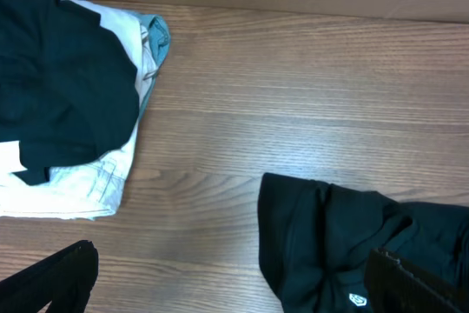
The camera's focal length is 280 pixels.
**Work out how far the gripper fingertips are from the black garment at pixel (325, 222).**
Around 28 centimeters, I'd say.

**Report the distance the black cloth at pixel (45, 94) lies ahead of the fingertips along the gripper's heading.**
22 centimeters.

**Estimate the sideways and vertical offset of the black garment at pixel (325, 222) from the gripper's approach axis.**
In the gripper's own frame, pointing the fingers straight at the black garment at pixel (325, 222) calls for a shift of 11 centimeters to the right and 15 centimeters down.

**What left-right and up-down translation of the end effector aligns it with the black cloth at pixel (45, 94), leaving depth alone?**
Move 20 centimeters to the left and 0 centimeters up.

